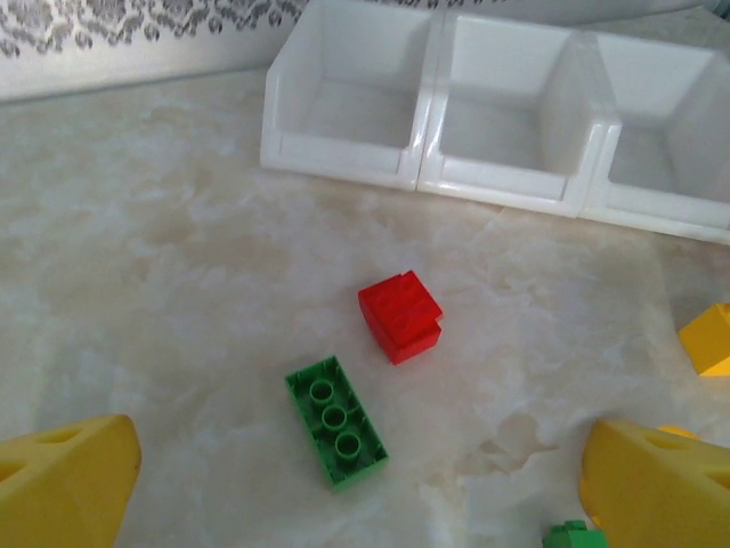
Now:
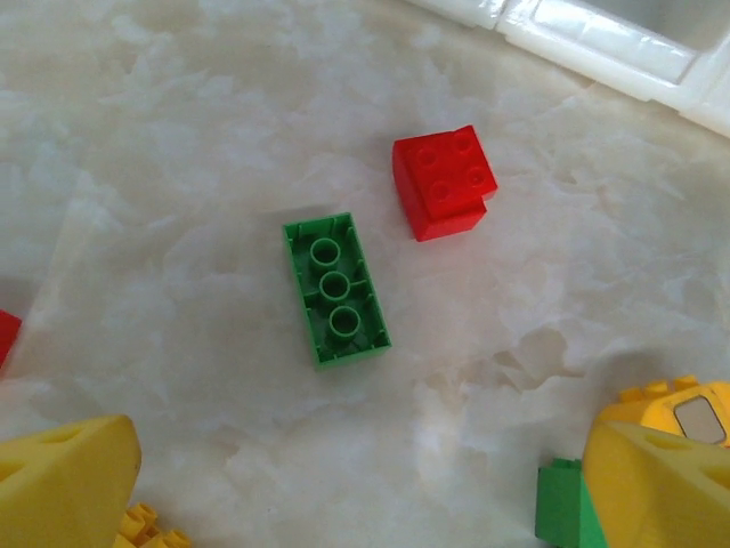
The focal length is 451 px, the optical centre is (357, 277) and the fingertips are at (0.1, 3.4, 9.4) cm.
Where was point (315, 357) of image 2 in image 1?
[330, 481]
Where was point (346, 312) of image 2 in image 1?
[347, 436]
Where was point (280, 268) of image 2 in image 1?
[287, 412]
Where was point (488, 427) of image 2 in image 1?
[490, 512]
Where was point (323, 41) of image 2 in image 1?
[289, 224]
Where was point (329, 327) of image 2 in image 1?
[336, 452]
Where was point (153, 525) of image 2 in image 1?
out of view
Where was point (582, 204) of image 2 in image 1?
[520, 304]
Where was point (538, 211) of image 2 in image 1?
[487, 317]
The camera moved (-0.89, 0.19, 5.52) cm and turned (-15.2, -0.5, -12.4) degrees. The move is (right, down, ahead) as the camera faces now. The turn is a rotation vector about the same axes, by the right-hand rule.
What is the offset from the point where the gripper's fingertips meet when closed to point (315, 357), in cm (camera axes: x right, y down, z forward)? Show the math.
Same point in image 1: (330, 481)
Lens distortion: small, but the point shifts too little to triangulate reliably
Depth ~ 18.5 cm
Right of the camera = (x - centre x) * depth / focal length = (315 - 357) * 18.5 / 451 = -1.7 cm
Down from the camera = (y - centre y) * depth / focal length = (357 - 277) * 18.5 / 451 = 3.3 cm
Offset = (right, down, depth) - fingertips = (-1.7, 3.3, 18.5) - (0.1, 3.4, 9.4) = (-1.8, -0.1, 9.1) cm
Is that point where the fingertips would close? no
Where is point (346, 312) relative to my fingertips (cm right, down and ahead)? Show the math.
Same point in image 1: (347, 436)
Lens distortion: small
With the camera's turn undone = (347, 436) rotated by (15.2, 0.5, 12.4) degrees = (332, 306)
Parallax in x = 332 - 346 = -14 px
Pixels from centre = 332 - 357 = -25 px
Depth = (focal length * move right - pixels from centre * move ahead) / parallax = (451 * (-0.89) - (-25) * 5.52) / (-14) = (-401.39 - (-138)) / (-14) = -263.39 / (-14) = 18.8 cm
Right of the camera = (x - centre x) * depth / focal length = (346 - 357) * 18.8 / 451 = -0.5 cm
Down from the camera = (y - centre y) * depth / focal length = (312 - 277) * 18.8 / 451 = 1.5 cm
Offset = (right, down, depth) - fingertips = (-0.5, 1.5, 18.8) - (0.1, 3.4, 9.4) = (-0.6, -1.9, 9.4) cm
Is that point where the fingertips would close? no
